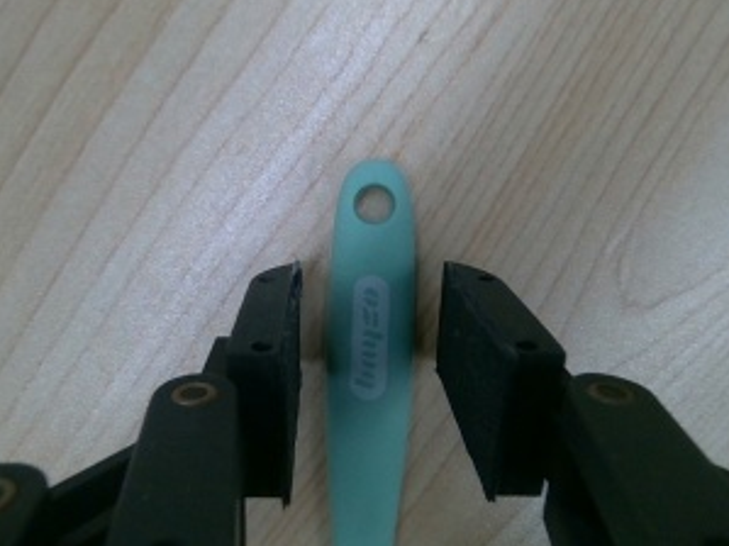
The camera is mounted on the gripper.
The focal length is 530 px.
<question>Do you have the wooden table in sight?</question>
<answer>yes</answer>
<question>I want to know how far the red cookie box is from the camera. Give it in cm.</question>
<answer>not in view</answer>
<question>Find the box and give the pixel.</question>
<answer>box not visible</answer>
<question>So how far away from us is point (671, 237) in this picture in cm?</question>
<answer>about 11.4 centimetres</answer>
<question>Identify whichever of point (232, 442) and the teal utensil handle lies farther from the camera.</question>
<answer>the teal utensil handle</answer>
